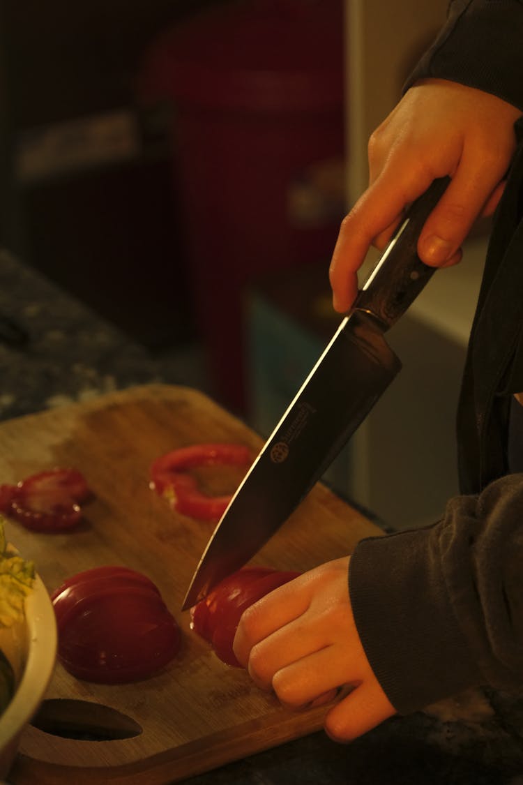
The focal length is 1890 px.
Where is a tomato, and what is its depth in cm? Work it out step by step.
Position in the image: (114, 626)
Opposite edges: (54, 592), (171, 658)
Apparent size = √((171 − 54)² + (658 − 592)²) = 134 px
Real size ≈ 7.8 cm
Depth = focal length × real size / apparent size = 1890 × 7.8 / 134 = 110.0 cm
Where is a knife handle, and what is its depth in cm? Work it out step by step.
Position in the image: (401, 264)
Opposite edges: (377, 319), (438, 178)
Apparent size = √((438 − 377)² + (319 − 178)²) = 154 px
Real size ≈ 9.5 cm
Depth = focal length × real size / apparent size = 1890 × 9.5 / 154 = 116.6 cm
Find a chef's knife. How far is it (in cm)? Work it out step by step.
Position in the image: (323, 407)
Opposite edges: (186, 608), (446, 177)
Apparent size = √((446 − 186)² + (608 − 177)²) = 503 px
Real size ≈ 31.1 cm
Depth = focal length × real size / apparent size = 1890 × 31.1 / 503 = 116.9 cm
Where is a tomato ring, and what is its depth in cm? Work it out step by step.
Position in the image: (187, 485)
Opposite edges: (160, 495), (249, 450)
Apparent size = √((249 − 160)² + (495 − 450)²) = 100 px
Real size ≈ 6.7 cm
Depth = focal length × real size / apparent size = 1890 × 6.7 / 100 = 126.6 cm
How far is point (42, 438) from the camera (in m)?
1.338
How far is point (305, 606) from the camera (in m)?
1.047
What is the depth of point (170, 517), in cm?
124.6
